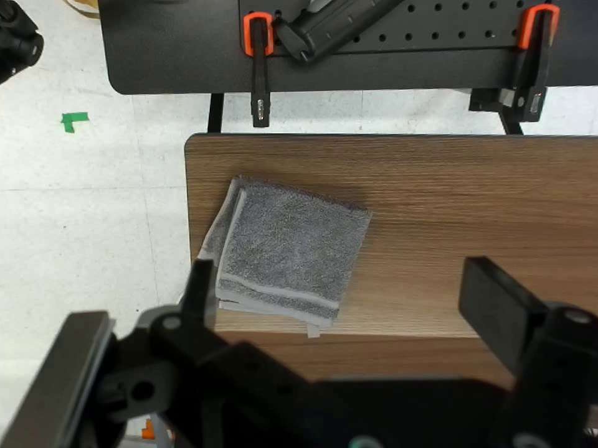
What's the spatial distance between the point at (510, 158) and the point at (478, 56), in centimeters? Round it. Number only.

14

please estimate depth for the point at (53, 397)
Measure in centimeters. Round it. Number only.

8

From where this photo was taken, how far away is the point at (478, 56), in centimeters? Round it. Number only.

48

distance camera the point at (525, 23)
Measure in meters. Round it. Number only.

0.46

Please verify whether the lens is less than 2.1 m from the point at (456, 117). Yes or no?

yes

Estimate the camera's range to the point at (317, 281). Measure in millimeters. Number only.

566

